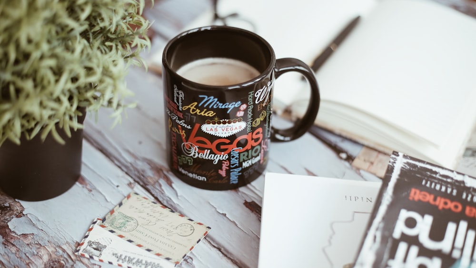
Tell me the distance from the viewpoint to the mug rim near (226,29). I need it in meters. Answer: 0.501 m.
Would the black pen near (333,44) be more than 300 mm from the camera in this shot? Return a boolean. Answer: True
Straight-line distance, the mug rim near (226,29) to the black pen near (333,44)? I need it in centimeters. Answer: 15.7 cm.
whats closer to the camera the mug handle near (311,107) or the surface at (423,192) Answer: The surface at (423,192).
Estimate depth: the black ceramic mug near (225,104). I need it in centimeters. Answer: 45.3 cm.
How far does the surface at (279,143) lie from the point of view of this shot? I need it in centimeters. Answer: 55.8 cm.
